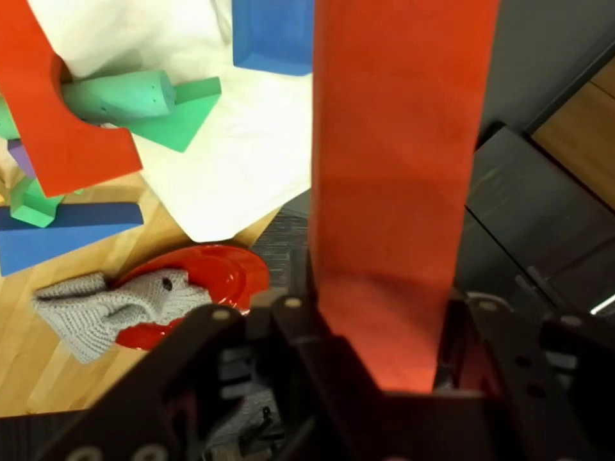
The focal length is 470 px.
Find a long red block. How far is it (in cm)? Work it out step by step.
Pixel: (398, 161)
Opposite edges: (312, 191), (465, 196)
Size in the image = sqrt((465 - 312)^2 + (196 - 191)^2) = 153 px
Physical size: about 3.8 cm
Depth = focal length * physical size / size in the image = 470 * 3.8 / 153 = 11.7 cm
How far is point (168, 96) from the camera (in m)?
0.417
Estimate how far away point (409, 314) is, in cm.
13.1
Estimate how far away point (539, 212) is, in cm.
235.0
